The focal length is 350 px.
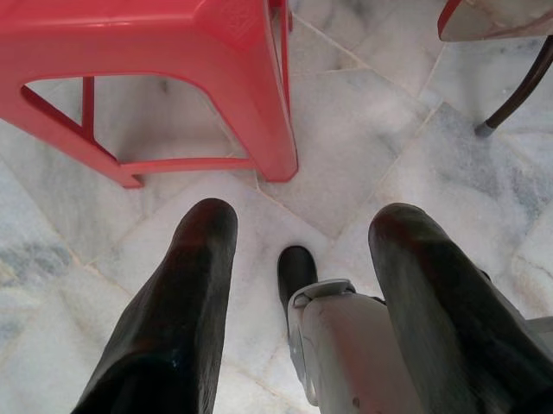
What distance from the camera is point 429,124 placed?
0.652m

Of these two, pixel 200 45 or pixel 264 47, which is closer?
pixel 200 45

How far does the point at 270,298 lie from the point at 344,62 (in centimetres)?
46.3

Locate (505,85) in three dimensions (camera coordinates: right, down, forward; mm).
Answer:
(419, -228, 649)

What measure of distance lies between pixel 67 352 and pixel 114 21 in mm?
641

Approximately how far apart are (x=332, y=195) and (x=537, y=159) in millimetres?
384

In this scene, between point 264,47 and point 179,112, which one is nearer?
point 264,47

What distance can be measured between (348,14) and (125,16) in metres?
0.579

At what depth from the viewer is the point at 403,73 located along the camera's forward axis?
65.8cm

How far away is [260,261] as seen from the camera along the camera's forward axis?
2.082ft

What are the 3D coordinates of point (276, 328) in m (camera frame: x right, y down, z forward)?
(-0.007, 0.215, 0.626)

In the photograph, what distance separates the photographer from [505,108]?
59.8 centimetres

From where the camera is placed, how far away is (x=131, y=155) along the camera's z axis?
0.649m

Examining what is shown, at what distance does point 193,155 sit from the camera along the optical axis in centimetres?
64.9

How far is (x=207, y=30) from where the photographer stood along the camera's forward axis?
21.2 cm

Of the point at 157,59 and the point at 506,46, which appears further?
the point at 506,46

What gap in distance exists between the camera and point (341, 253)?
63.6 centimetres

